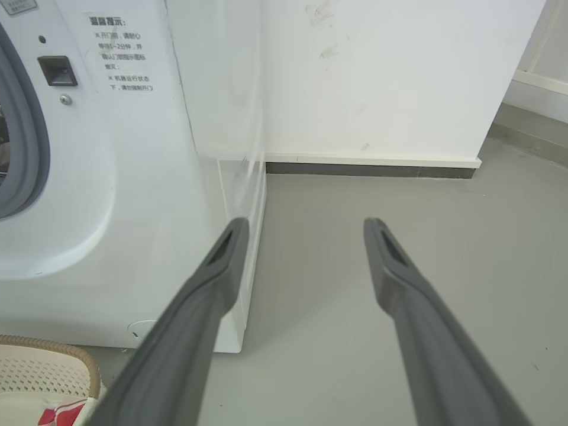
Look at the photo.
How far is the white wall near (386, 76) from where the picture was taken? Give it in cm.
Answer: 76.8 cm.
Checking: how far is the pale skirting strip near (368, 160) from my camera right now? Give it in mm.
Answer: 913 mm.
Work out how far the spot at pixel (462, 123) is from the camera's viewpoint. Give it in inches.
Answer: 32.9 in.
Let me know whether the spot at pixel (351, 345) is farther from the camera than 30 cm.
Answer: Yes.
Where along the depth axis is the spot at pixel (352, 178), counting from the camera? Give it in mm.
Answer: 968 mm.
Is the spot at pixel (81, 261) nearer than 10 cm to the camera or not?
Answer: No.
